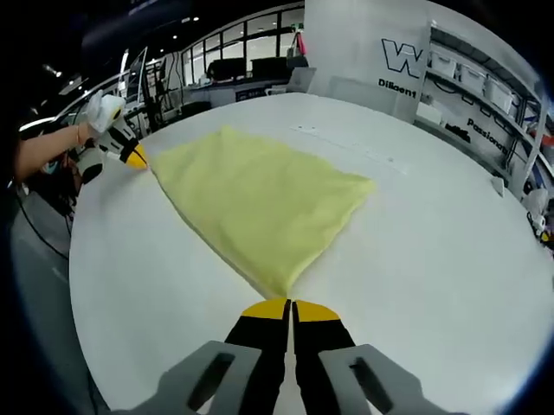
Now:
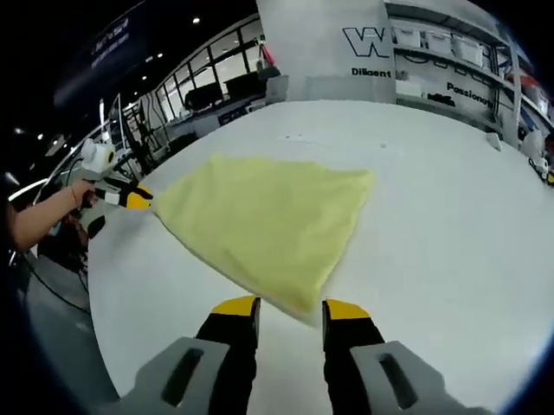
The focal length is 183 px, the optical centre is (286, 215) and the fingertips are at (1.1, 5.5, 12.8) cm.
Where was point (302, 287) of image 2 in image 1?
[281, 271]
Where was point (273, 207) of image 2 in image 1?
[272, 190]
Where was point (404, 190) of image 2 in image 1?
[400, 207]
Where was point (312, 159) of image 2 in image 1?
[319, 154]
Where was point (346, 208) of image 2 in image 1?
[340, 209]
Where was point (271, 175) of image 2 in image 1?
[276, 159]
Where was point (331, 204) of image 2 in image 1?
[327, 201]
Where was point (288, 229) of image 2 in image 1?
[281, 214]
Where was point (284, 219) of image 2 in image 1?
[279, 204]
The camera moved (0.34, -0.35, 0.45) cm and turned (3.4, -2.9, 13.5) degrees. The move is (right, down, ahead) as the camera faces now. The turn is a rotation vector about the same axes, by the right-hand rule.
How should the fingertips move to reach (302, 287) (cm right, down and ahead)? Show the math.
In image 1: (281, 271)
Lens distortion: small
With the camera's turn undone = (281, 271) rotated by (-3.4, 2.9, -13.5) degrees = (305, 282)
Parallax in y = 282 − 287 = -5 px, too small to triangulate
Depth by eye ≈ 14.8 cm
Right of the camera ≈ 1.4 cm
Down from the camera ≈ 6.2 cm
From the fingertips = (right, down, depth) − fingertips = (1.4, 6.2, 14.8) − (1.1, 5.5, 12.8) = (0.3, 0.7, 2.0) cm
Between the fingers? no
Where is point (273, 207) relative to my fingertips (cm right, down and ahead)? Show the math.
In image 1: (272, 190)
Lens distortion: small
With the camera's turn undone = (272, 190) rotated by (-3.4, 2.9, -13.5) degrees = (277, 204)
Parallax in x = 277 − 273 = 4 px, too small to triangulate
Depth by eye ≈ 22.7 cm
Right of the camera ≈ -1.5 cm
Down from the camera ≈ -1.1 cm
From the fingertips = (right, down, depth) − fingertips = (-1.5, -1.1, 22.7) − (1.1, 5.5, 12.8) = (-2.6, -6.6, 9.9) cm
Between the fingers? no
